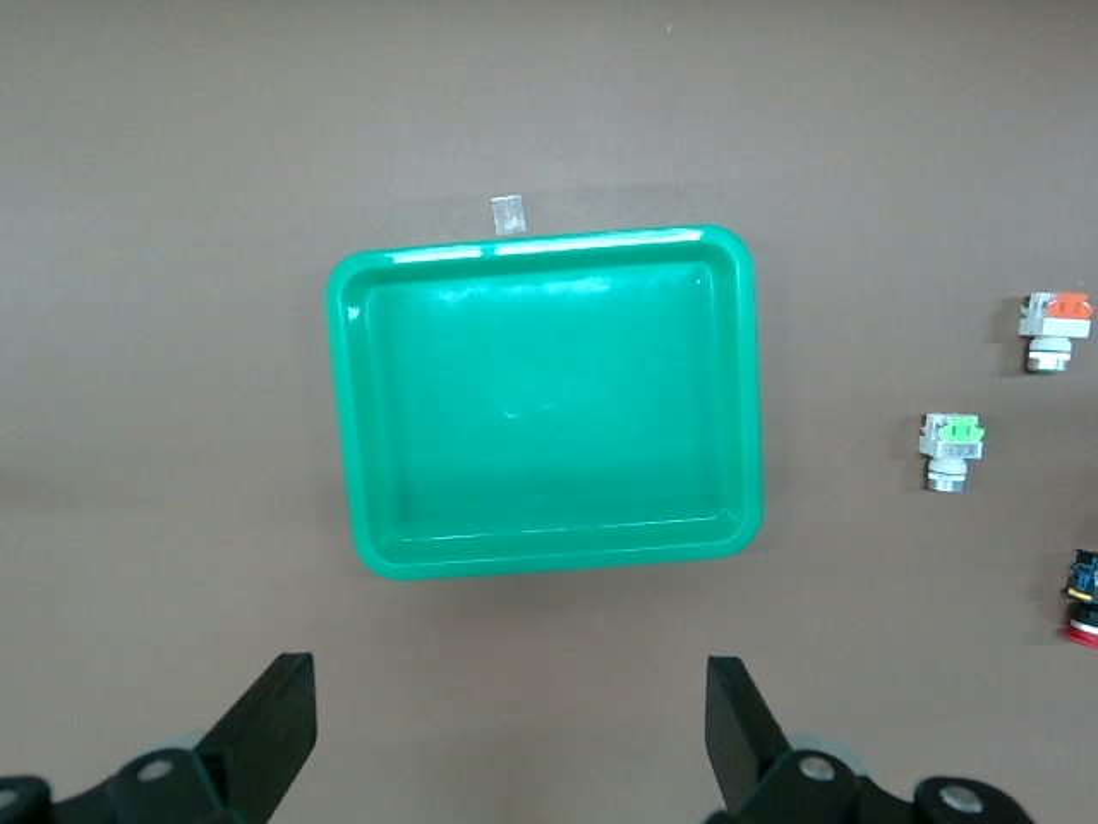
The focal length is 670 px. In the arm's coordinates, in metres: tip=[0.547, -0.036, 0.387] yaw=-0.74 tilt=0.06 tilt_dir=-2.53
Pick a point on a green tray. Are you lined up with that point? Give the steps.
Green tray: at (546, 395)
Spot straight below the gripper: (548, 423)
Offset right in the image ~ -0.001 m
Offset up in the image ~ 0.023 m
Image right, in the arm's axes = (cos(yaw), sin(yaw)) = (cos(-0.74), sin(-0.74)) = (0.738, -0.674)
Image up, in the arm's axes = (-sin(yaw), cos(yaw)) = (0.674, 0.738)
Move = offset right * image right + offset up * image up = -0.001 * (0.738, -0.674) + 0.023 * (0.674, 0.738) = (0.015, 0.018) m
Goal = tip + move = (0.547, -0.036) + (0.015, 0.018) = (0.562, -0.018) m
Length of the move = sqrt(0.015**2 + 0.018**2) = 0.023 m
Lined up (within 0.02 m)? 0.023 >= 0.02, so no
